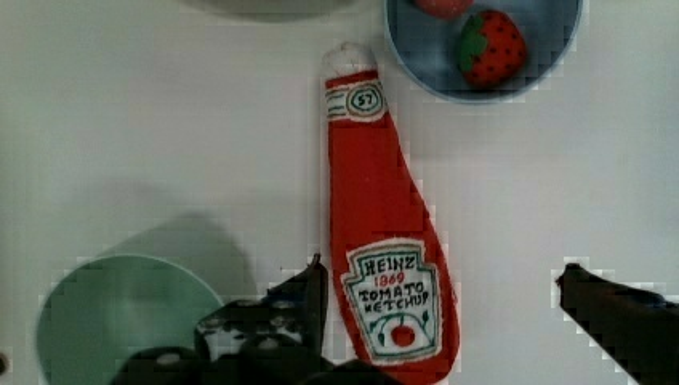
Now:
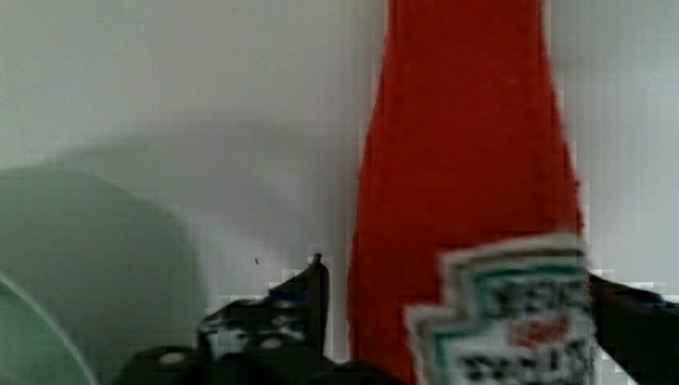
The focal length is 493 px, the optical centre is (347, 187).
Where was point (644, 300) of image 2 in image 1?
on the gripper
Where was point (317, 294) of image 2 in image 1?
on the gripper
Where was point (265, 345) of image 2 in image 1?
on the gripper
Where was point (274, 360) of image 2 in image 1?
on the gripper
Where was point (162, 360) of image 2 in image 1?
on the gripper
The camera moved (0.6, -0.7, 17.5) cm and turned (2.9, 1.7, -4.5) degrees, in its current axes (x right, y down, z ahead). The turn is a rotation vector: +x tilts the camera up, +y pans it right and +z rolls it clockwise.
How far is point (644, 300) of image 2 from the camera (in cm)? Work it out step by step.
Same point in image 1: it moves with the camera, so can't triangulate
Depth ≈ 12.9 cm
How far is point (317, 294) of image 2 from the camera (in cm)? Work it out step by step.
Same point in image 1: it moves with the camera, so can't triangulate
Depth ≈ 13.1 cm
